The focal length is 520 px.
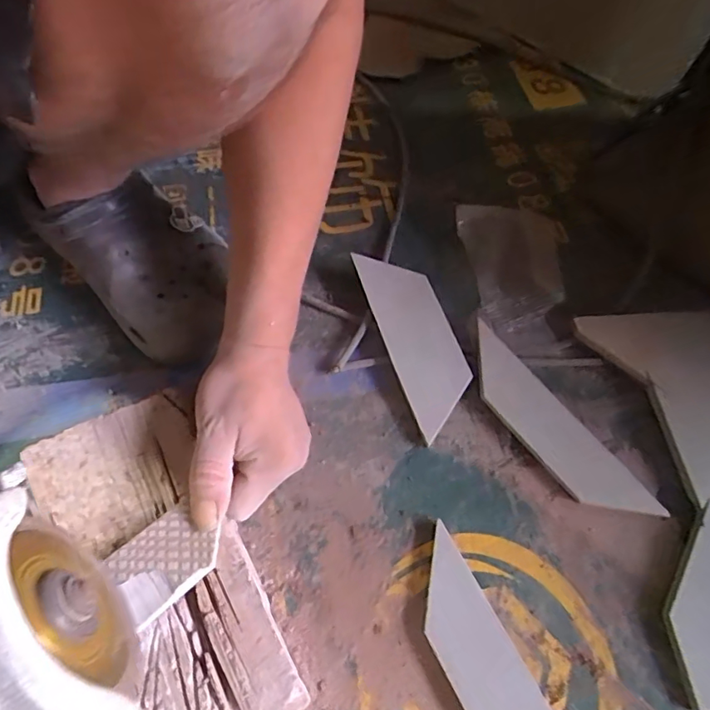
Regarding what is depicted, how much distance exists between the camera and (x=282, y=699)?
28.1 cm

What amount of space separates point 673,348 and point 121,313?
0.468 meters

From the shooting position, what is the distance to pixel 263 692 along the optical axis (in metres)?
0.282

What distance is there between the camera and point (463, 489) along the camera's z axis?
0.389 metres

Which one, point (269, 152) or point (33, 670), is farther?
point (269, 152)

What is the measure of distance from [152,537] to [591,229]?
0.494 meters

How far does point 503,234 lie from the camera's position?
0.477m

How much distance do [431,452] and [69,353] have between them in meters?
0.310

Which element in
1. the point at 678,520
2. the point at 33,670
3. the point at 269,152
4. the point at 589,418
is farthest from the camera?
the point at 589,418

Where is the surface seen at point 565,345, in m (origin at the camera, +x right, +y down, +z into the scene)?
(0.175, -0.008, 0.434)

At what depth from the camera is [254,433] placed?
0.323 meters

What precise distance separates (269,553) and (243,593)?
59mm

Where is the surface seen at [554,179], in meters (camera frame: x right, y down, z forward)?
(0.213, -0.187, 0.559)

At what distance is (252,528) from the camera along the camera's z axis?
1.222ft

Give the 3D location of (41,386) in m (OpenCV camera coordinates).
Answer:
(-0.254, 0.025, 0.425)

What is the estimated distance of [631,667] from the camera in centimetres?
33.3

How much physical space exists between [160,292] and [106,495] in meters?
0.163

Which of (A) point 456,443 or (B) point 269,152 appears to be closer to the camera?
(B) point 269,152

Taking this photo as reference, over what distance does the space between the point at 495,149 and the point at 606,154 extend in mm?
120

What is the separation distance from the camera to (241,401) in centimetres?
32.6

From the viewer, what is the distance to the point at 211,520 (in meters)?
0.311

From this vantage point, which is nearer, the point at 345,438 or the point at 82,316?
the point at 345,438

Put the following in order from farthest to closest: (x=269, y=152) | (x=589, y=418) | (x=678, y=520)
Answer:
(x=589, y=418), (x=678, y=520), (x=269, y=152)
